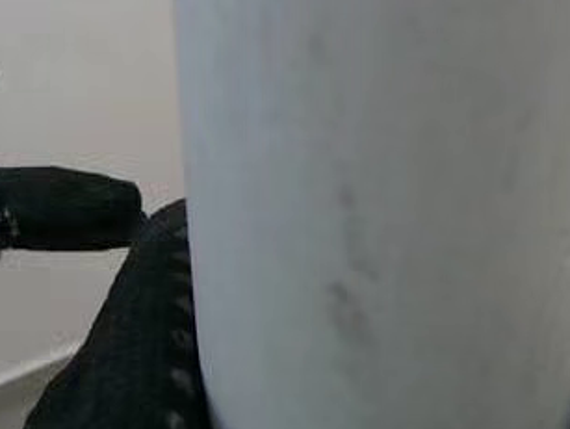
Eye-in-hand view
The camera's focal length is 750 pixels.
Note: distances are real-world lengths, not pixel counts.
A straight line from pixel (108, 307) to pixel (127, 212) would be 26.9 cm long.
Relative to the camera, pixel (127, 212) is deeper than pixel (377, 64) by 28.2 cm.
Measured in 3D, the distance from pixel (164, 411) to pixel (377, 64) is 3.2 cm.
